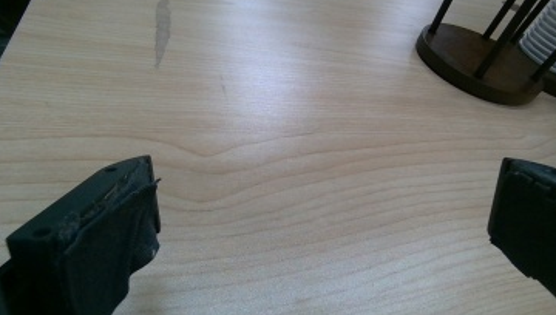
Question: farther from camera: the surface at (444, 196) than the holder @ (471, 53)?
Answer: no

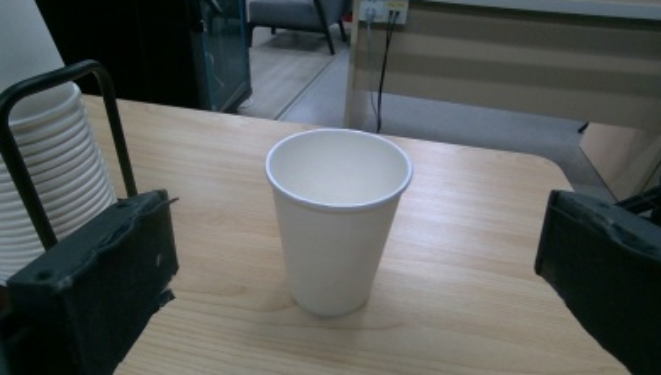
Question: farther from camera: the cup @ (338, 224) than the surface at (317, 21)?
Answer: no

